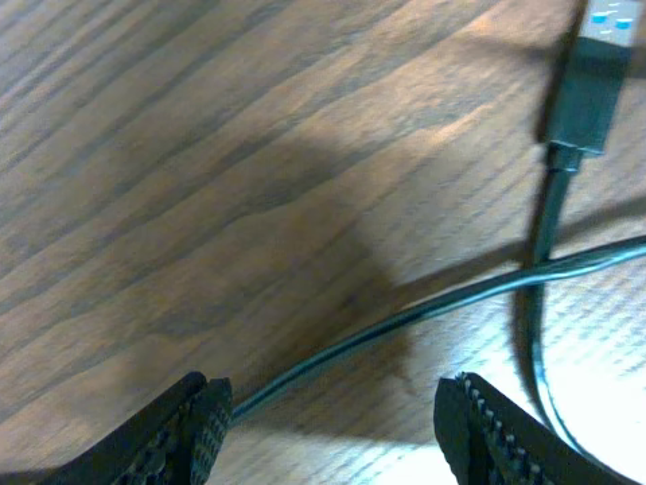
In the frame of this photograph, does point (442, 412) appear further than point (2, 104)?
No

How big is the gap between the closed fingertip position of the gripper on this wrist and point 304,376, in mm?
25

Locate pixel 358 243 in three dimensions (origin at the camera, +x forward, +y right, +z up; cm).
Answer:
(11.8, 1.0, 0.0)

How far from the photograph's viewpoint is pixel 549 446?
6.2cm

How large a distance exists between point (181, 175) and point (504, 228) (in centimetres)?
8.9

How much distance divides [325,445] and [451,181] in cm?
7.9

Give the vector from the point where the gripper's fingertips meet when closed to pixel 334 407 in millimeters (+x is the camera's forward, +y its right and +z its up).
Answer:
(23, 2, -11)

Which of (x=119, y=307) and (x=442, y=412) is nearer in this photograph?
(x=442, y=412)

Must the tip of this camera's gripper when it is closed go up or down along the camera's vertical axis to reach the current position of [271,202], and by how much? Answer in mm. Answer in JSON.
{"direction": "up", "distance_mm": 45}

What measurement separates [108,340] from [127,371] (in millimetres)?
10

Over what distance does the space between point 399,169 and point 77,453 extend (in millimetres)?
122

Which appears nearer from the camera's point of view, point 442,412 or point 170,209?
point 442,412

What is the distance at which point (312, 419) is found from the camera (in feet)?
0.39

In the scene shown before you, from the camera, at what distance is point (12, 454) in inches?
5.06

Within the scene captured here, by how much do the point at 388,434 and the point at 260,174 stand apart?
0.08 m

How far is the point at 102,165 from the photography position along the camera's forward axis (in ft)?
0.41

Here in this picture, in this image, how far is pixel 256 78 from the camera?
122 millimetres

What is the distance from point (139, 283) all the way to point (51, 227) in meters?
0.03

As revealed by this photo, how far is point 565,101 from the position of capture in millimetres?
108

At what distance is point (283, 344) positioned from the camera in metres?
0.12

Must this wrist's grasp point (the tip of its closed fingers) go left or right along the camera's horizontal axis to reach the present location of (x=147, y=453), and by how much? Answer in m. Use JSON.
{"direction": "left", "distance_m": 0.028}

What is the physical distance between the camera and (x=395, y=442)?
0.383ft

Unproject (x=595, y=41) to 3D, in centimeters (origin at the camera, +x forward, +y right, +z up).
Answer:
(10.7, 6.9, 5.1)

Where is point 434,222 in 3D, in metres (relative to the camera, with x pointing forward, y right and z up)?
(0.116, 0.030, 0.005)

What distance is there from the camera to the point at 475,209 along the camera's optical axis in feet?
0.38
